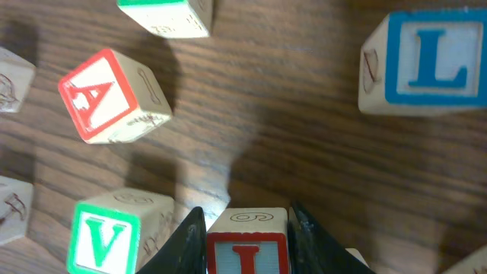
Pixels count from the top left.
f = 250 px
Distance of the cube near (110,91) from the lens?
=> 3.8 inches.
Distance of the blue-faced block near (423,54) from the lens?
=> 3.1 inches.
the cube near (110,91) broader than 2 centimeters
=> Yes.
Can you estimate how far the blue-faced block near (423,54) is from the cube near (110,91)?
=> 4.4 inches.
